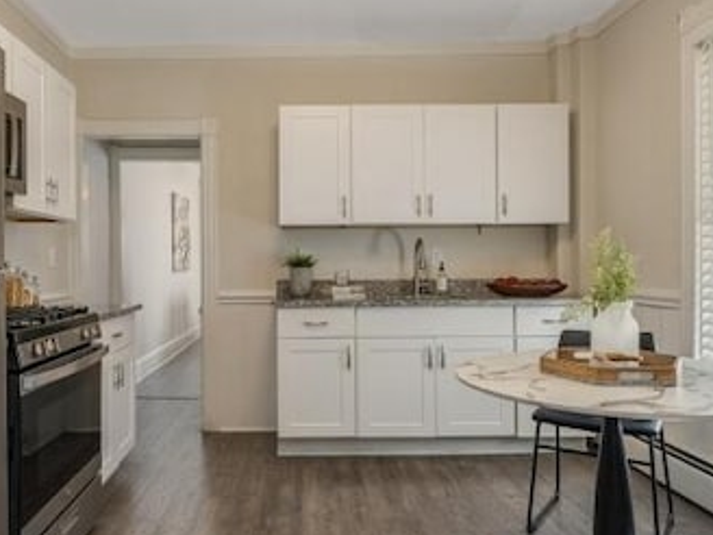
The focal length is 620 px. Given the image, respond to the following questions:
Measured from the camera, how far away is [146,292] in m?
6.26

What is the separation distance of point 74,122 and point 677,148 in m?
3.44

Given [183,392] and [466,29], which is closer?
[466,29]

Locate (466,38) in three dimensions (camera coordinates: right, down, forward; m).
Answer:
(0.69, -1.49, 4.10)

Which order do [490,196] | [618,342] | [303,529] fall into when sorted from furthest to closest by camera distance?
1. [490,196]
2. [303,529]
3. [618,342]

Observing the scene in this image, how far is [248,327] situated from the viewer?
416 centimetres

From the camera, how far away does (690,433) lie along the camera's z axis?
3.15 m

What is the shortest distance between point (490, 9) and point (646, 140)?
3.72 ft

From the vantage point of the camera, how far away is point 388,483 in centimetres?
325

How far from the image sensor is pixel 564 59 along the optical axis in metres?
4.13

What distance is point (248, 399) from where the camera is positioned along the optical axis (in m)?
4.14

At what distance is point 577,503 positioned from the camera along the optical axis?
3015 millimetres

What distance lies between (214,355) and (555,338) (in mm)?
2148

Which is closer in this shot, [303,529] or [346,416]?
[303,529]

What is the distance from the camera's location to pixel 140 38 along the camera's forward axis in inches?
153

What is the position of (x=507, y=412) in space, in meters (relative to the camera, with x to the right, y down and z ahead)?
(0.87, 0.85, 3.75)

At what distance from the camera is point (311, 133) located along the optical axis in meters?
3.89

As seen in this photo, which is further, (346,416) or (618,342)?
(346,416)

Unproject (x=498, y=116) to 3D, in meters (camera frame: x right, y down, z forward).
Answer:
(0.87, -0.94, 3.97)

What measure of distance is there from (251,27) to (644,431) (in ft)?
9.98

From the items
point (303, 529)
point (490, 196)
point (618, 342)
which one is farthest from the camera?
point (490, 196)

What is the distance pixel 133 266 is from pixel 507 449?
12.5 ft

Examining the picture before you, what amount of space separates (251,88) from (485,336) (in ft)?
7.24
